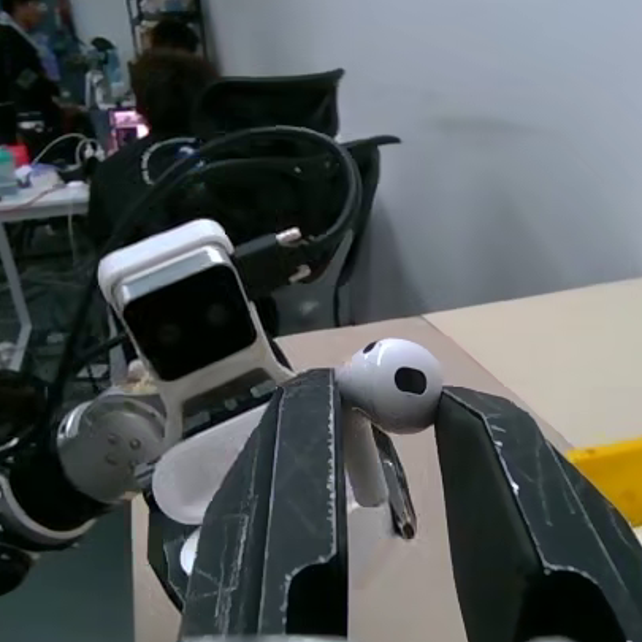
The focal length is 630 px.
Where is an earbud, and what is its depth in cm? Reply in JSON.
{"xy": [392, 381], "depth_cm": 9.4}
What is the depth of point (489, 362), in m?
0.709
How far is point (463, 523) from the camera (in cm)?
8.1
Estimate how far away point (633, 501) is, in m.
0.438
